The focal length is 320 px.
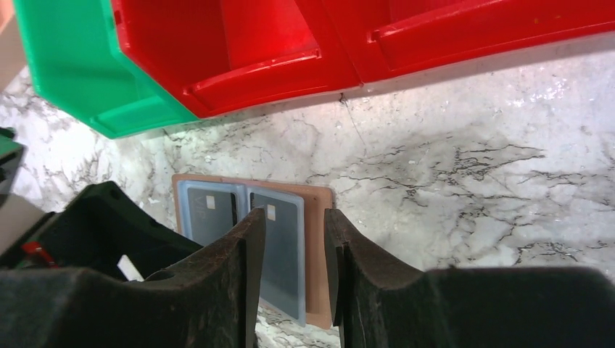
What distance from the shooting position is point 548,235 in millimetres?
156

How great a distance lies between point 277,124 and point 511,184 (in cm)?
14.9

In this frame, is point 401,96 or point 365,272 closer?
point 365,272

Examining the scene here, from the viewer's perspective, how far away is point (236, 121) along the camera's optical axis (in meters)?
0.245

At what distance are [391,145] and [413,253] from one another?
68 millimetres

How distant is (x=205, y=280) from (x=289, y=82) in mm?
129

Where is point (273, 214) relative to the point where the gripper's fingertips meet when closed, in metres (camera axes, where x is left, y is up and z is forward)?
(0.020, -0.010, 0.087)

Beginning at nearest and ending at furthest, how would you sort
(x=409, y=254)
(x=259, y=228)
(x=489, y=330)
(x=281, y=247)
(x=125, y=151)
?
(x=489, y=330) → (x=259, y=228) → (x=409, y=254) → (x=281, y=247) → (x=125, y=151)

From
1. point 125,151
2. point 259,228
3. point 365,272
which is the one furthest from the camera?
point 125,151

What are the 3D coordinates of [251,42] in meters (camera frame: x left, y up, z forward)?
(0.041, 0.095, 0.221)

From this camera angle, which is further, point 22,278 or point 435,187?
point 435,187

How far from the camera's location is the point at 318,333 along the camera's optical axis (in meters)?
0.241

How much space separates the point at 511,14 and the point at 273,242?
0.641 ft

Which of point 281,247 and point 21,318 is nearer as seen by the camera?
point 21,318

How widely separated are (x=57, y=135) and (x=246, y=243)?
0.434m

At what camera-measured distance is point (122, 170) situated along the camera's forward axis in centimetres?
33.7

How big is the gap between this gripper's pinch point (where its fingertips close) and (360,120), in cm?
7.9

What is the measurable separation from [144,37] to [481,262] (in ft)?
0.746

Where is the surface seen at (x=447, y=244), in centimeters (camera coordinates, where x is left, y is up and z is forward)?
(-8.0, -4.0, 18.1)

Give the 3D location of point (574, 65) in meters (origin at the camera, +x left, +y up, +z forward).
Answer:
(-0.119, 0.050, 0.140)

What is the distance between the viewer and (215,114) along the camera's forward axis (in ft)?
0.683

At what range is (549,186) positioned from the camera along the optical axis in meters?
0.152

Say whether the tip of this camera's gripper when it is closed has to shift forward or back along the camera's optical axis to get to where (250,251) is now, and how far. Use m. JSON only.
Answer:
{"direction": "back", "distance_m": 0.048}

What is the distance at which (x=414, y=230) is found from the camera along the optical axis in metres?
0.189

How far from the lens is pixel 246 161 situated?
0.246m

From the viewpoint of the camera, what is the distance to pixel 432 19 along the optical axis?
123mm

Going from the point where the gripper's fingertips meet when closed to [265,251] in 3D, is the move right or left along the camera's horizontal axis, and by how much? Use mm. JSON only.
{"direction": "left", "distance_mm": 28}
